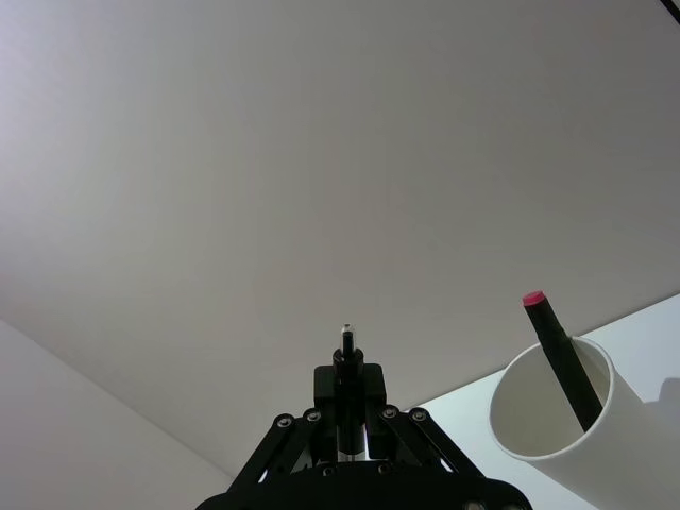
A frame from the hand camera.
farther from viewpoint the surface at <438, 245> vs the surface at <85, 208> = The surface at <85, 208>.
viewer distance to the surface at <270, 293> = 520 millimeters.
measured depth of the surface at <401, 240> = 423 millimeters.
the surface at <652, 237> vs the surface at <289, 448> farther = The surface at <652, 237>.
the surface at <270, 293> distance from the surface at <438, 245> = 219 millimeters.
the surface at <434, 26> depth from viewpoint = 306 millimeters.
the surface at <401, 240> ↔ the surface at <85, 208> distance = 396 millimeters.
